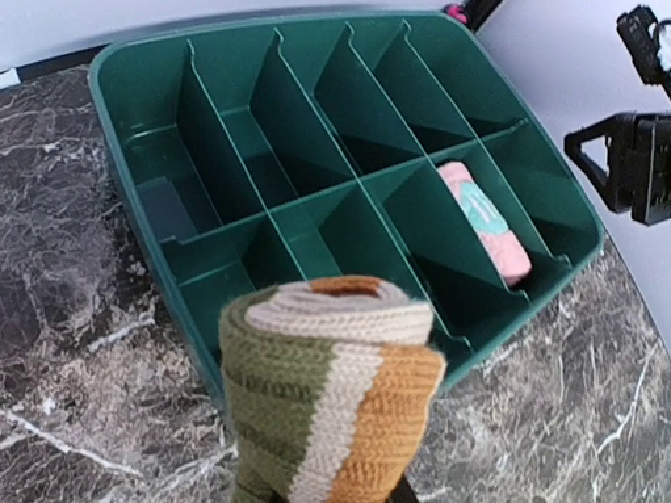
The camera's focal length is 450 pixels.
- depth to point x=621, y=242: 47.9 centimetres
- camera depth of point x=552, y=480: 30.6 centimetres
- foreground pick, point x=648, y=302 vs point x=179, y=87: point x=179, y=87
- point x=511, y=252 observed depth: 28.7 centimetres
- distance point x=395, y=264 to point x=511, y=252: 9.3 centimetres
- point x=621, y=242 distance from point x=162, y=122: 51.5 centimetres
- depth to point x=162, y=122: 28.4 centimetres
